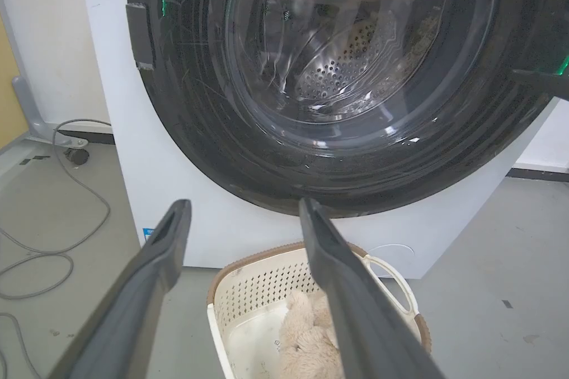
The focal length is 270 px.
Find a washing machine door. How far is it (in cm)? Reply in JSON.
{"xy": [230, 136], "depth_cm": 37.8}
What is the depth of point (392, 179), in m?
0.412
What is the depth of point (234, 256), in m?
0.577
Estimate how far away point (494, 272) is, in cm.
69.8
